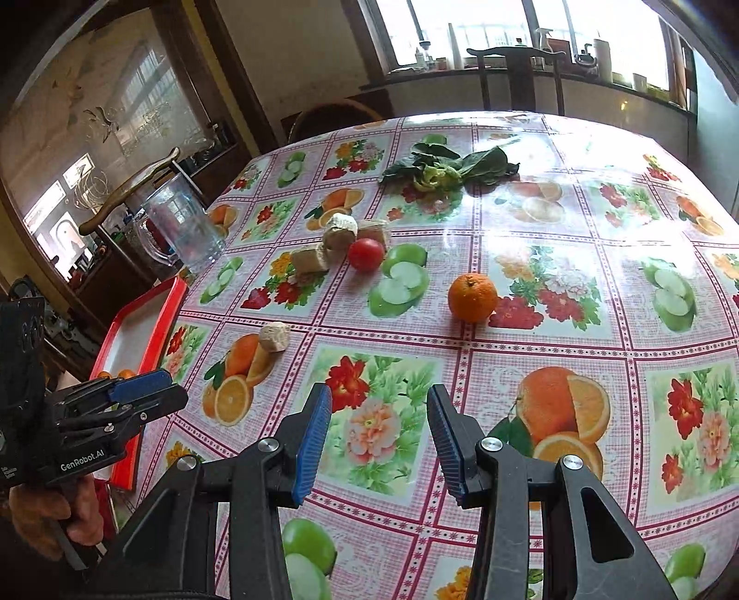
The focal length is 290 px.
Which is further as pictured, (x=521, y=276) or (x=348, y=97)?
(x=348, y=97)

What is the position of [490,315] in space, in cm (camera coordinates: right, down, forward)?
(8.2, -0.2, 19.5)

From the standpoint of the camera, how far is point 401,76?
3.632 ft

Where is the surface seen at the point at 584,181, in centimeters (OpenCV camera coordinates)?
(24.7, -16.2, 24.1)

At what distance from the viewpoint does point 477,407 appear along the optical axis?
0.157 meters

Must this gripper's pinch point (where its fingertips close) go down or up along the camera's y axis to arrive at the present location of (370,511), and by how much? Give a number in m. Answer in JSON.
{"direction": "down", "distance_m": 0.073}

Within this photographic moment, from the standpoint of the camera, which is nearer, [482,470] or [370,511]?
[482,470]

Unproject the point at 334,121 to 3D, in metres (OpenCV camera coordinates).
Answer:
(-0.259, -1.206, 1.434)

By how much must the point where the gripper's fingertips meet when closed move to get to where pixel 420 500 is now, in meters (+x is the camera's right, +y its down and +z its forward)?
(0.023, 0.064, 0.003)

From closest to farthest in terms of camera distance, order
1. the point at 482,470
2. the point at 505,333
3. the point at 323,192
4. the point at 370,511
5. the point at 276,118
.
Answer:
the point at 482,470 < the point at 370,511 < the point at 505,333 < the point at 323,192 < the point at 276,118

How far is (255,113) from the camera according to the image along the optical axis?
132.4 cm

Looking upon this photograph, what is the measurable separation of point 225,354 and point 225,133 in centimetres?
163.8

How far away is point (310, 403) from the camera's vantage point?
4.03 inches

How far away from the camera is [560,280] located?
19.3 centimetres

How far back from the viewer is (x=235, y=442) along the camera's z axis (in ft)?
0.599

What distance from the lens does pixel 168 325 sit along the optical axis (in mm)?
294

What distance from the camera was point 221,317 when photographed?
28.4 centimetres

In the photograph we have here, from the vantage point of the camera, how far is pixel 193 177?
1.099 meters

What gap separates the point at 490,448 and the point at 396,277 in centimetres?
18.8

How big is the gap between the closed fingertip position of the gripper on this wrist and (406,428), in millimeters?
47

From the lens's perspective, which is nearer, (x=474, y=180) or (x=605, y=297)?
(x=605, y=297)

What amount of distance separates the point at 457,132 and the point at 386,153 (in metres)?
0.116

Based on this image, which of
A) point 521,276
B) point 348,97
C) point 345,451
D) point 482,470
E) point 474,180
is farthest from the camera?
point 348,97

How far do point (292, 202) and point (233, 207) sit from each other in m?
0.135

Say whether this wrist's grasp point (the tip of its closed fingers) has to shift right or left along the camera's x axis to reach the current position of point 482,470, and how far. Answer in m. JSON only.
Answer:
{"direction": "right", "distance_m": 0.030}

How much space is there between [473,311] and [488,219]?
129mm

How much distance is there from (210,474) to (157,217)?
0.412 m
